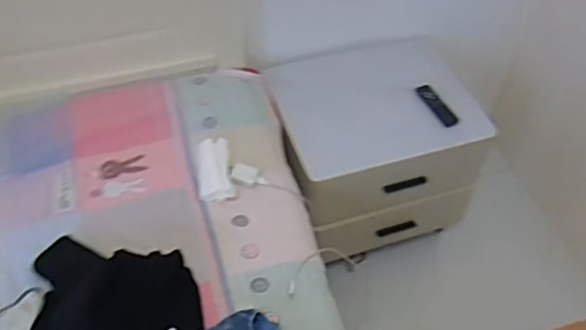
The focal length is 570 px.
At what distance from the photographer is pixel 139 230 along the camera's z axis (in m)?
1.131

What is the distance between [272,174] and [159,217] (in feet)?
0.864

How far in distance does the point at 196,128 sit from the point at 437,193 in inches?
26.57

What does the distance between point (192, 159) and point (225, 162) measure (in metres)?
0.081

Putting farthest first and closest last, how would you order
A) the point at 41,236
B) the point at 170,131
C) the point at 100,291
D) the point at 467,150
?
1. the point at 467,150
2. the point at 170,131
3. the point at 41,236
4. the point at 100,291

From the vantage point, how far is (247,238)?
114.0cm

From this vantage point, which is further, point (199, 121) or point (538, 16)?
point (538, 16)

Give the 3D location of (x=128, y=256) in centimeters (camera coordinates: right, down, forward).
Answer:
(-29.6, 16.4, 102.2)

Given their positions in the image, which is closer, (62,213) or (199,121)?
(62,213)

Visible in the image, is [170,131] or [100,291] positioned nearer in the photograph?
[100,291]

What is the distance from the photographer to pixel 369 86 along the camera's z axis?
1533mm

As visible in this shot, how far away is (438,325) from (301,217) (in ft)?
2.305

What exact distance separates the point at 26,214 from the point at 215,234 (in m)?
0.405

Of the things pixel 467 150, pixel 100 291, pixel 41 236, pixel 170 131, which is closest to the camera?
pixel 100 291

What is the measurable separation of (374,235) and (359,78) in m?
0.445

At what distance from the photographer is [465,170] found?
1.505 meters

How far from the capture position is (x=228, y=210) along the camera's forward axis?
1.170m

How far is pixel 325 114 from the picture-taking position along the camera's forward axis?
1530mm

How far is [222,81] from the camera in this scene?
1444 millimetres

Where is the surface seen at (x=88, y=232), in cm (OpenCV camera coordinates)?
(-40.8, 13.5, 113.7)

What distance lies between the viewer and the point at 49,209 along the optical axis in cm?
119.6

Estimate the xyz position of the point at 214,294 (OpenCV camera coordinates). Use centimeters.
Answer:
(-14.5, 24.0, 105.6)

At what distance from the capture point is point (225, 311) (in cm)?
103.5
